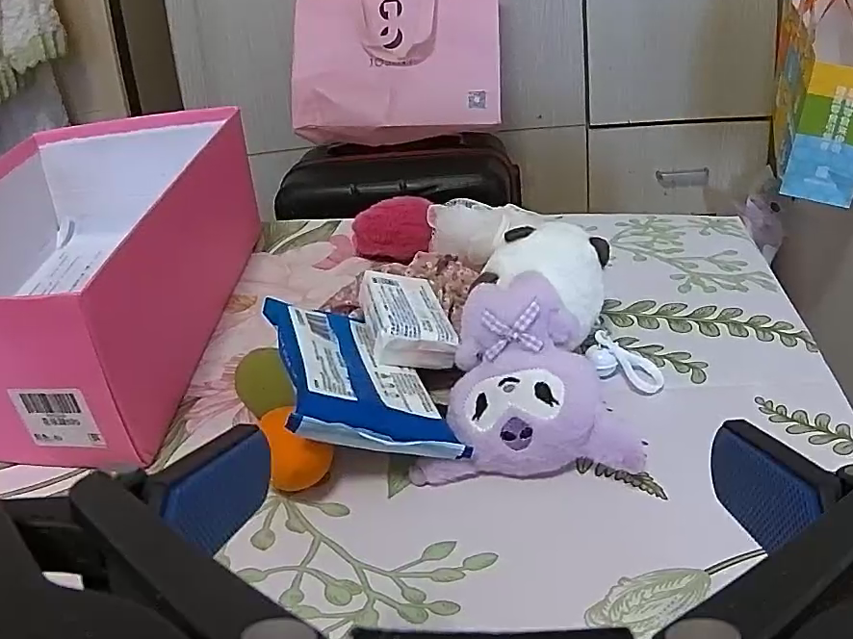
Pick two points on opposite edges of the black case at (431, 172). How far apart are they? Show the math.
Real size: about 36.0 cm
Endpoints: (281, 185), (517, 166)
Apparent size = sqrt((517 - 281)^2 + (185 - 166)^2) = 237 px
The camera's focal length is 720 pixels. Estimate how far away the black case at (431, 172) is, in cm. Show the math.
Distance from the camera = focal length * real size / apparent size = 720 * 36.0 / 237 = 109.4 cm
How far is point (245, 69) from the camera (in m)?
1.148
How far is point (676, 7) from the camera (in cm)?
113.1
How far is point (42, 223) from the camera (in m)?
0.541
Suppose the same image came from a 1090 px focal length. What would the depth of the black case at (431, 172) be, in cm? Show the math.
Distance from the camera = focal length * real size / apparent size = 1090 * 36.0 / 237 = 165.6 cm
